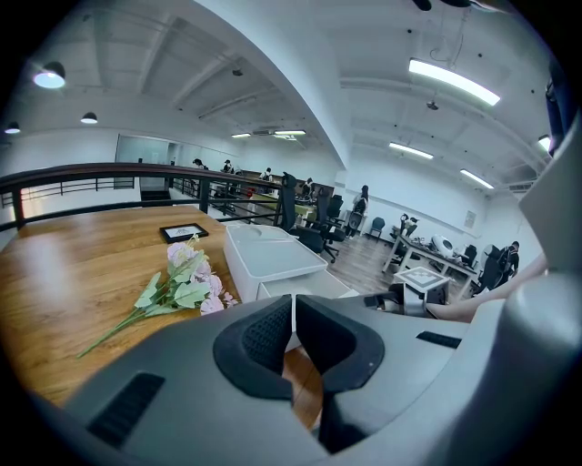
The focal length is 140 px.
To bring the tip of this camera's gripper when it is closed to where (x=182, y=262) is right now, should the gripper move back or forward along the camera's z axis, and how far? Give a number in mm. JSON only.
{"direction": "forward", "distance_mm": 73}

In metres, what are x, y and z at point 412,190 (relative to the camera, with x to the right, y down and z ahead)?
(4.006, -1.408, 3.677)

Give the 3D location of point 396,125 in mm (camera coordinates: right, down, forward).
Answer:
(2627, -2751, 2489)

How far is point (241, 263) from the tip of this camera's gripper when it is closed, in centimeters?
17.3

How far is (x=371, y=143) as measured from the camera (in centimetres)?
379.7

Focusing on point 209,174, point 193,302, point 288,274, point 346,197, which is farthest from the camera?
point 346,197

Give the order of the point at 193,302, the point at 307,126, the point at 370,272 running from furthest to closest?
the point at 307,126, the point at 370,272, the point at 193,302

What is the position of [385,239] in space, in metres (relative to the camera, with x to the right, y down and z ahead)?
(3.237, 0.262, 4.333)

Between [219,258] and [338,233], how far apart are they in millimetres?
2087

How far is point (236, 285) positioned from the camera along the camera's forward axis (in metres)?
0.272

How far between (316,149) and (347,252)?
3969 millimetres

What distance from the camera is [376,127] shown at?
2.951 m

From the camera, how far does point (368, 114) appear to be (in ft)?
8.369

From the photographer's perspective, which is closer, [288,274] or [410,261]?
[288,274]

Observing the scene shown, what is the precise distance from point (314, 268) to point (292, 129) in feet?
16.445

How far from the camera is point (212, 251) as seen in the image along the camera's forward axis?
383 mm

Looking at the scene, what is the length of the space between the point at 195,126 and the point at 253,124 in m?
2.191

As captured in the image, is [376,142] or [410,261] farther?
[376,142]

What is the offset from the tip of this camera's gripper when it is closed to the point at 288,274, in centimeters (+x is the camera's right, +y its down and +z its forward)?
(-1.7, 2.8, 14.8)

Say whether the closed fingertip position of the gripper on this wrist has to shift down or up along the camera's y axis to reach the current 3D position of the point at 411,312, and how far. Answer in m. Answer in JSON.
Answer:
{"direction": "down", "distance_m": 0.045}

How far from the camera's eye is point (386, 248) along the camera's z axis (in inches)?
147.57

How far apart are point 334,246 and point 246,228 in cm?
278.6

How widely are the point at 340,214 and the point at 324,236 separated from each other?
3.016m

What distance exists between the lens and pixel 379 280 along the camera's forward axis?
1934mm

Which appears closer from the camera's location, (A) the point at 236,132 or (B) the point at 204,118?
(B) the point at 204,118

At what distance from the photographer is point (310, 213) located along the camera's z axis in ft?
7.428

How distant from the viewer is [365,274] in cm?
205.7
